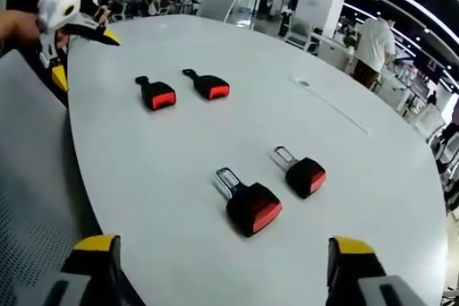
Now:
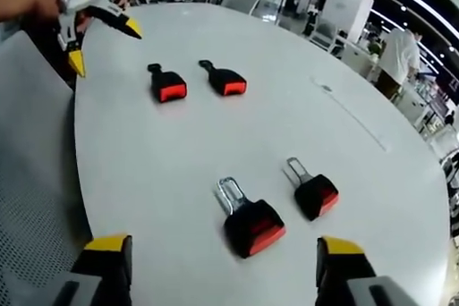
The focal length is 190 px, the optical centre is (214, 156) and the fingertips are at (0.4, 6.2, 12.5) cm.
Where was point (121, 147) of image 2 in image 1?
[121, 152]
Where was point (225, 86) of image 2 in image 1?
[210, 90]
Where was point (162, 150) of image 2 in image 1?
[159, 151]
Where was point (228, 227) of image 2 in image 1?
[230, 210]
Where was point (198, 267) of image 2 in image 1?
[206, 248]
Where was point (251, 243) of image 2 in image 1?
[253, 220]
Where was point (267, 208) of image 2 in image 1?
[262, 189]
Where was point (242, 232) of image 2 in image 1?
[242, 213]
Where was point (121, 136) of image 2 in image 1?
[119, 143]
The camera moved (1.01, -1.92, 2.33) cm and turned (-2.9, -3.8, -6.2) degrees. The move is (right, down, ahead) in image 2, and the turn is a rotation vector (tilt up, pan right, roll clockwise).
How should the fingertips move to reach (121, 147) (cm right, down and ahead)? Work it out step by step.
Match in image 1: (121, 152)
Lens distortion: small
Corrected for the turn = (121, 152) rotated by (2.9, 3.8, 6.2) degrees = (137, 134)
Shift in x = 137 - 121 = 16 px
Pixels from centre = 137 - 214 = -77 px
Depth = (focal length · move right - pixels from centre · move ahead) / shift = (190 · 1.01 - (-77) · 2.33) / 16 = (191.9 - (-179.41)) / 16 = 371.31 / 16 = 23.2 cm
Right of the camera ≈ -12.5 cm
Down from the camera ≈ -1.3 cm
Offset = (right, down, depth) - fingertips = (-12.5, -1.3, 23.2) - (0.4, 6.2, 12.5) = (-12.9, -7.5, 10.7) cm
Between the fingers? no
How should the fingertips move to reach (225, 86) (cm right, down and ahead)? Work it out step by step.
Match in image 1: (210, 90)
Lens distortion: small
Corrected for the turn = (210, 90) rotated by (2.9, 3.8, 6.2) degrees = (230, 80)
Shift in y = 80 - 86 = -6 px, too small to triangulate
Estimated depth ≈ 31.2 cm
Right of the camera ≈ 1.7 cm
Down from the camera ≈ -12.2 cm
Offset = (right, down, depth) - fingertips = (1.7, -12.2, 31.2) - (0.4, 6.2, 12.5) = (1.3, -18.4, 18.7) cm
Between the fingers? no
